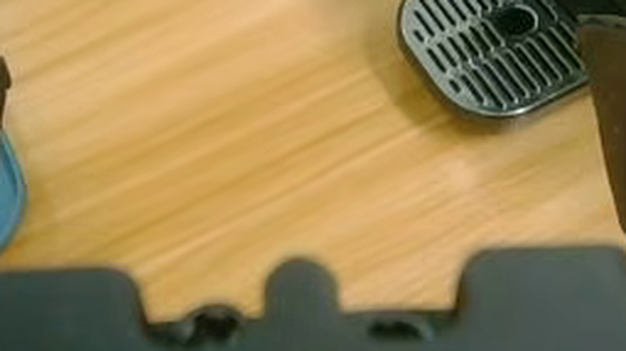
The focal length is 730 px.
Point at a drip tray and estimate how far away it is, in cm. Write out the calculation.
Location: (492, 40)
Endpoints: (423, 73), (559, 5)
Span in the image = √((559 − 423)² + (73 − 5)²) = 152 px
Real span ≈ 7.4 cm
Distance from the camera = focal length × real span / span in the image = 730 × 7.4 / 152 = 35.5 cm
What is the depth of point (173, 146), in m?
0.34
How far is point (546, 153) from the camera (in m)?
0.34
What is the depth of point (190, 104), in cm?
35.3
